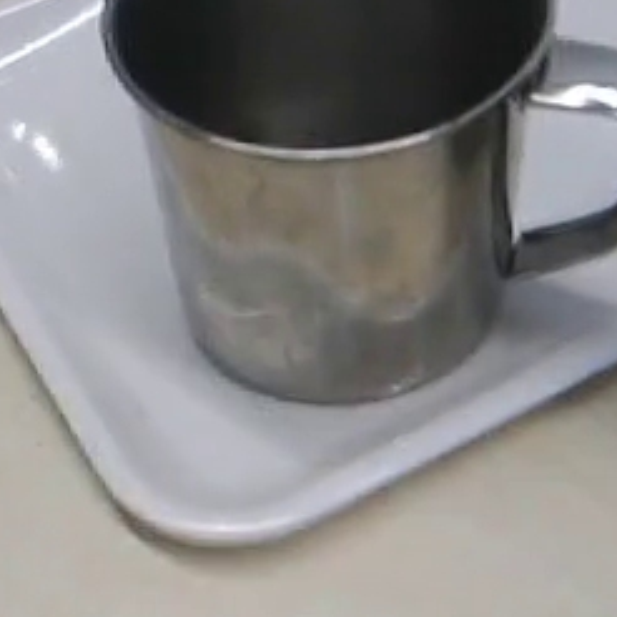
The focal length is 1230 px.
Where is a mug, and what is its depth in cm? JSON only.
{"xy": [334, 48], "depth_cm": 27.2}
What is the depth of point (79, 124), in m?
0.343
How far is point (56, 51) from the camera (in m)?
0.360
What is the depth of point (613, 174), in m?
0.314
